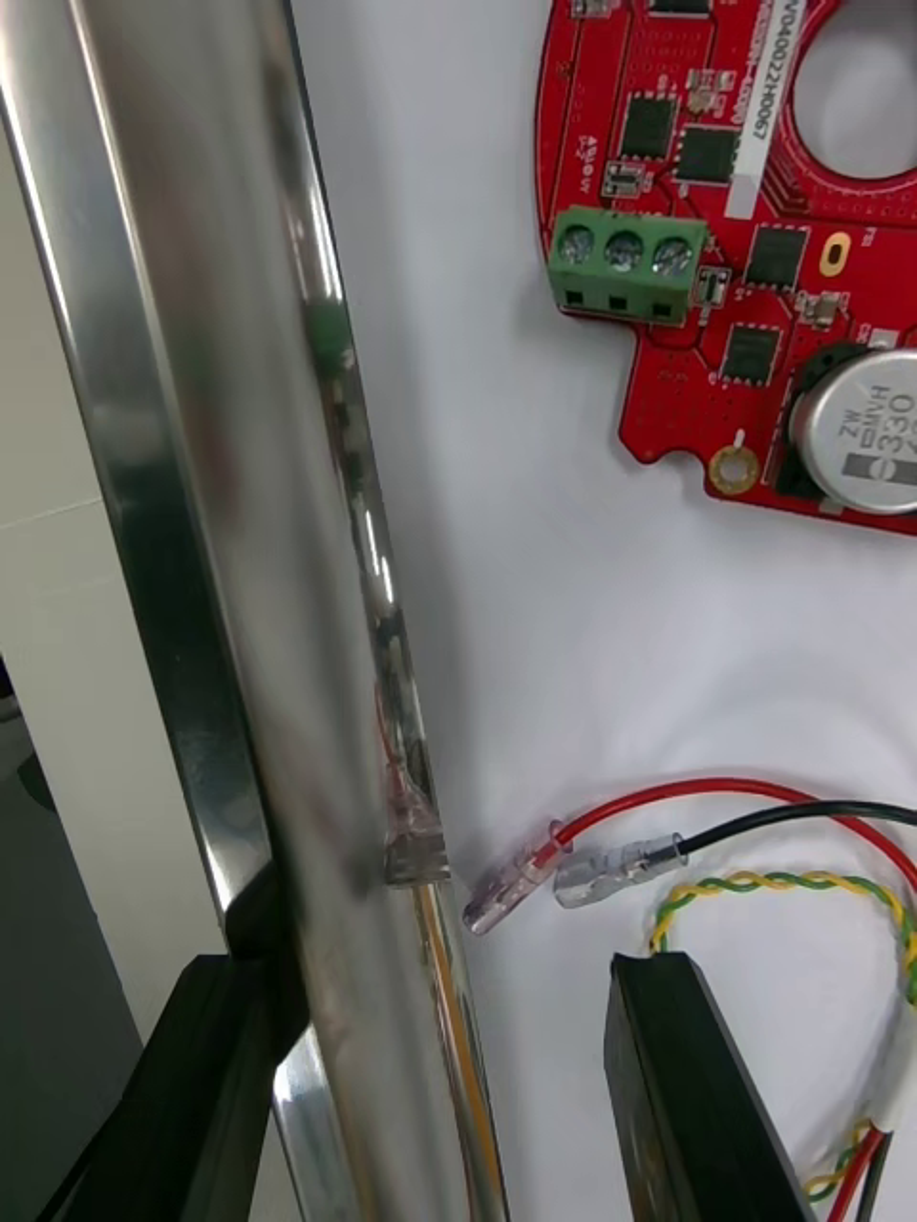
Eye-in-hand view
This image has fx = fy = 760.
How much is the width of the green terminal block?
A: 2.9cm
B: 1.5cm
-> B
Compute the norm of the vector from the green terminal block at (591, 260) to the circuit board at (677, 176).
-> 1.9cm.
